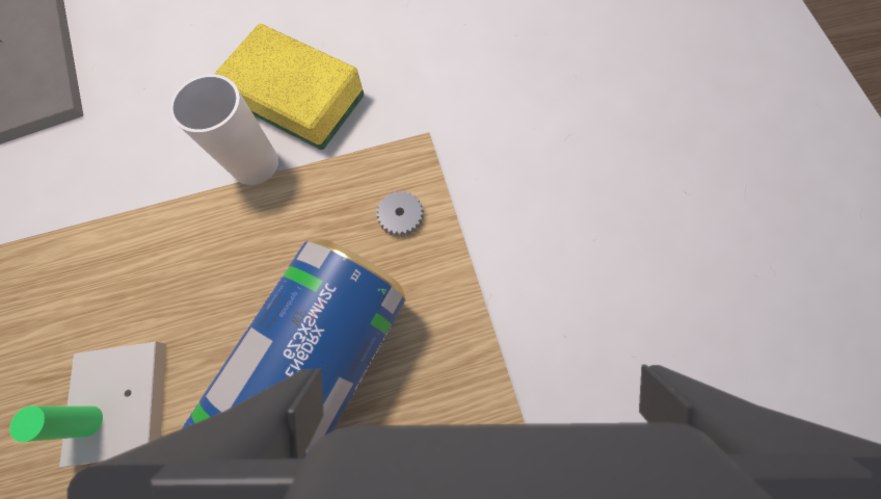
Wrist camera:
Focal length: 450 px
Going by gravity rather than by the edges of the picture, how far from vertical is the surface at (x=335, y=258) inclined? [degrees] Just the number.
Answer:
86
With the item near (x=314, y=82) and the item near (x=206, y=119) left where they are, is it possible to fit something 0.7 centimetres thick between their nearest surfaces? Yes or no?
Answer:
yes
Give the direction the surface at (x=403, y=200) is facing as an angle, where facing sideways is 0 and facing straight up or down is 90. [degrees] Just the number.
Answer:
90
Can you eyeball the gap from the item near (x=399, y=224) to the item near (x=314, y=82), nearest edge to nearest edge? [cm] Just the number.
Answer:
6.4
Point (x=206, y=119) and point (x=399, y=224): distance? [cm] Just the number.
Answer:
13.9
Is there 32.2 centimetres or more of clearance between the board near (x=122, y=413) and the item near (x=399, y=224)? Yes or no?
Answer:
no
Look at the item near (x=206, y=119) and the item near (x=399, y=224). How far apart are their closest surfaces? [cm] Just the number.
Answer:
8.1
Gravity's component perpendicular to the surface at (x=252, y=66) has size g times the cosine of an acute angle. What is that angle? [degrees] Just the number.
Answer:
0
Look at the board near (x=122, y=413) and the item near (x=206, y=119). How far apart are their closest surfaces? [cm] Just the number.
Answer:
11.5
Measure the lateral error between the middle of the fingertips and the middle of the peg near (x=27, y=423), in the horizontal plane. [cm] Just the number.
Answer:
21.6
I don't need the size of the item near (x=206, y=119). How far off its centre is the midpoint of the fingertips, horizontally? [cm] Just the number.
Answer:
21.8
